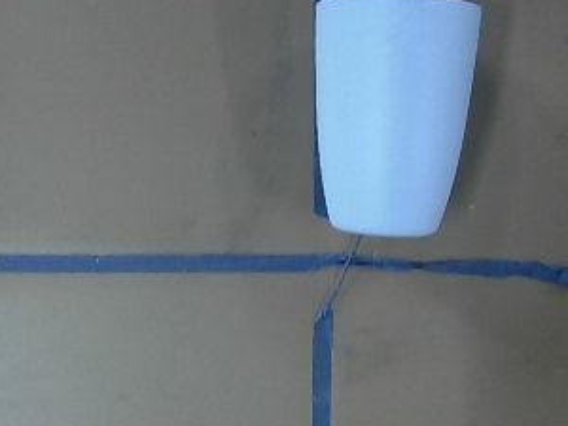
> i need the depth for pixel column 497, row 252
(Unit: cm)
46.7
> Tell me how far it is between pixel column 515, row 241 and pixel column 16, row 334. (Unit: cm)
27.0
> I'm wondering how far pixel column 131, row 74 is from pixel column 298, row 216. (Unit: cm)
11.5
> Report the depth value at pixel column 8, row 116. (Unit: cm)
46.5
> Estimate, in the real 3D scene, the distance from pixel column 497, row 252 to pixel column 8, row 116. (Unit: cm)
26.7
